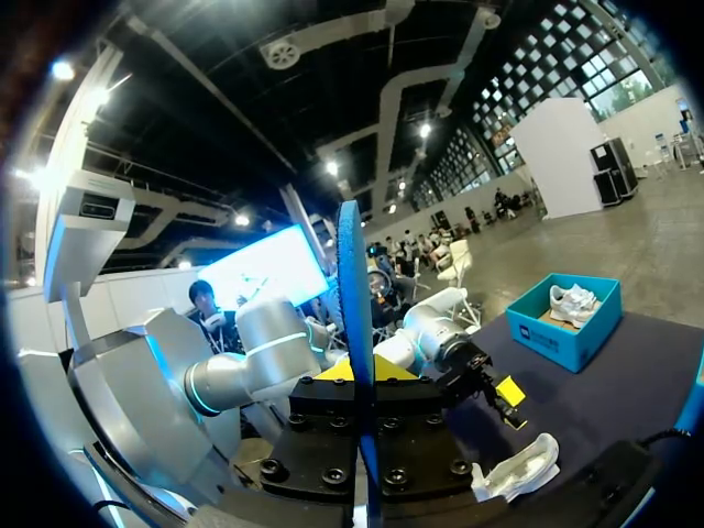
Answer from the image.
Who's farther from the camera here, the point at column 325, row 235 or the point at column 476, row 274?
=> the point at column 325, row 235
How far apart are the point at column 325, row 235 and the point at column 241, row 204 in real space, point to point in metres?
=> 2.72 meters
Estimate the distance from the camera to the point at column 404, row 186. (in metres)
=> 7.34 meters
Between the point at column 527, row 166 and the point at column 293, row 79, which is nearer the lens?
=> the point at column 293, row 79
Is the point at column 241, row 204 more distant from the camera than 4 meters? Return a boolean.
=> true
